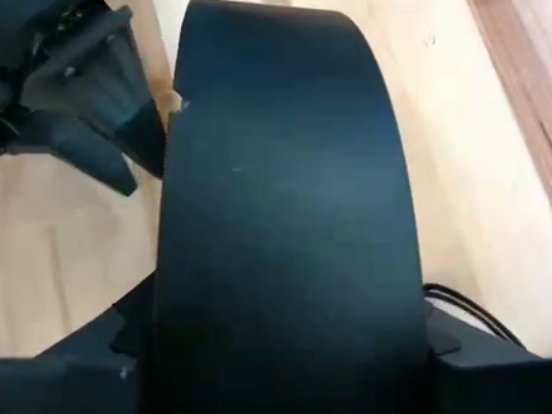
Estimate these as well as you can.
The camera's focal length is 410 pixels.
how far past point (x=190, y=333) is point (x=143, y=5), depth-wise
A: 85 centimeters
B: 45 centimeters
C: 23 centimeters
D: 12 centimeters
C
how far past point (x=269, y=305) is point (x=109, y=174), depth-wise
A: 37 centimeters
B: 18 centimeters
C: 75 centimeters
D: 153 centimeters
B
how far past point (x=523, y=33) is point (x=13, y=260), depth-wise
A: 4 centimeters
B: 6 centimeters
B
Let me know the depth of point (x=294, y=408).
A: 11 centimeters
B: 3 centimeters
C: 6 centimeters
C
